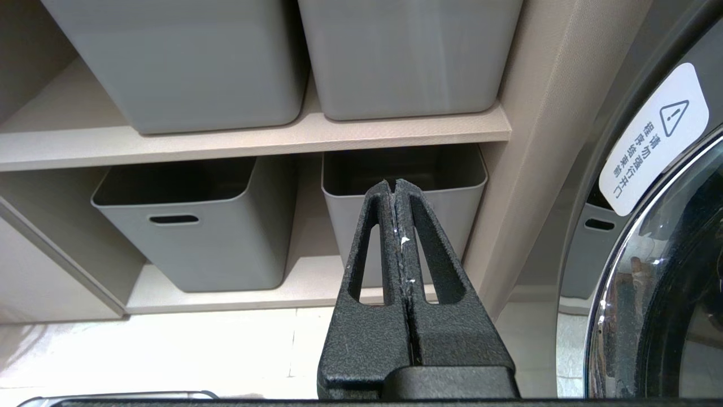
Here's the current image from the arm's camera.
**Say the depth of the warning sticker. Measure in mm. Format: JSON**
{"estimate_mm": 218}

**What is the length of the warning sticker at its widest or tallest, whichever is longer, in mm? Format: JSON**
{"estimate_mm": 92}

